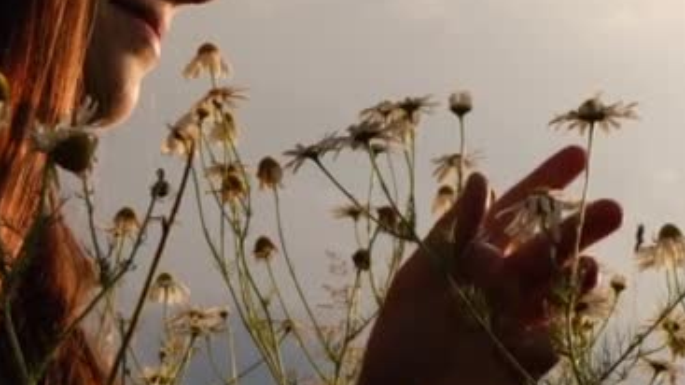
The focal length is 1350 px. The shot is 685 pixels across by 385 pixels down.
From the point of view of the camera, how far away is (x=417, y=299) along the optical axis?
1.86 meters

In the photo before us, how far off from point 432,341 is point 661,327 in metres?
0.34

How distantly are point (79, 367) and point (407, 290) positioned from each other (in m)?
0.47

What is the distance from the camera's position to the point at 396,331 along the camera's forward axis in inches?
72.8

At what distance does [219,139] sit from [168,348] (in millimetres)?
389

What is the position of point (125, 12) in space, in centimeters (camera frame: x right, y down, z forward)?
(-29, -24, 183)

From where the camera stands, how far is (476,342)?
5.94 ft

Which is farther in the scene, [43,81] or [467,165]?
[467,165]

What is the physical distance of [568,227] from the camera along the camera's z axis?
1587mm

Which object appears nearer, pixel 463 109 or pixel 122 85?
pixel 122 85

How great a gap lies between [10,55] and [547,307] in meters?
0.70

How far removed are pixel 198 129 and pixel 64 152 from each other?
3.37ft

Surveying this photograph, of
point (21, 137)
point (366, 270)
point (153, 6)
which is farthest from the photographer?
point (366, 270)

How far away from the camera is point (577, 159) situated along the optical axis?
1699mm

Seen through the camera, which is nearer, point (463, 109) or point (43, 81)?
point (43, 81)

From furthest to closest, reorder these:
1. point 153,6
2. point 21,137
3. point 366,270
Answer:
point 366,270 > point 153,6 > point 21,137

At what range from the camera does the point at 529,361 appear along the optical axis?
166 centimetres

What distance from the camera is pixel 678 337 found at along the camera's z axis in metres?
1.86

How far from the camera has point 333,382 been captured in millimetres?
1966

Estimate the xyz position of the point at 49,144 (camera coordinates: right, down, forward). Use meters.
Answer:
(-0.24, -0.04, 1.12)

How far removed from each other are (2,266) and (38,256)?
87 cm

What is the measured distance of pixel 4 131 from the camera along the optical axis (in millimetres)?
1526

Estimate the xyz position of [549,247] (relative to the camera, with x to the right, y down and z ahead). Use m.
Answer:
(0.25, 0.07, 1.60)
